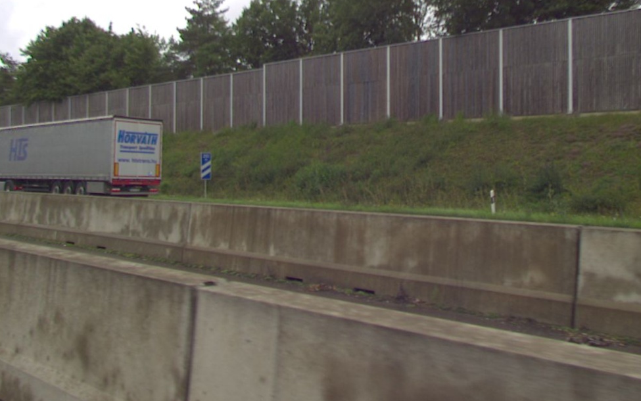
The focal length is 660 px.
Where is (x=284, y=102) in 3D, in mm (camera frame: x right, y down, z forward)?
(-2612, -7017, 48154)

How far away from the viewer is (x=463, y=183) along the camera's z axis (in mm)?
30639

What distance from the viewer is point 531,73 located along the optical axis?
1367 inches

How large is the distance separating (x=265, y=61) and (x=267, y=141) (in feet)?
35.2

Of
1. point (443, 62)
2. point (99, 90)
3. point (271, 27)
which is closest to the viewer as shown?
point (443, 62)

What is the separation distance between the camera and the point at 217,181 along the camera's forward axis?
42.2m

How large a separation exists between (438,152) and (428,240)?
28.2 m

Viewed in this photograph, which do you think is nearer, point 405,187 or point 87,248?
point 87,248

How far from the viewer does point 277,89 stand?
48.7m

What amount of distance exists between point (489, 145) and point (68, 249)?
24.9 m

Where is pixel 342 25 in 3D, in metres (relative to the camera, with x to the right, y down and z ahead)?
(1.72, -12.90, 49.03)

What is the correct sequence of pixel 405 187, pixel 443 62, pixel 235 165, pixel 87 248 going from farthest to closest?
pixel 235 165, pixel 443 62, pixel 405 187, pixel 87 248

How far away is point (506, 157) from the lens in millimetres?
31478

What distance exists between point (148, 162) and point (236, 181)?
1252 centimetres

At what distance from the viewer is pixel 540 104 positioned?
113ft

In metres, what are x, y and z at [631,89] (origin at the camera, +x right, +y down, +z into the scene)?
(15.14, -5.22, 31.09)

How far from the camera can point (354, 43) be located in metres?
43.7

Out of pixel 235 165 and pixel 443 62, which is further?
pixel 235 165

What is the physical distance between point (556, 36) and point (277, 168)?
17.7m

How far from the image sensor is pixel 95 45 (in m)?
72.6

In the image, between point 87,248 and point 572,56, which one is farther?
point 572,56

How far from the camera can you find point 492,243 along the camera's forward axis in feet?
21.0

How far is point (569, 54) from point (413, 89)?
9984mm
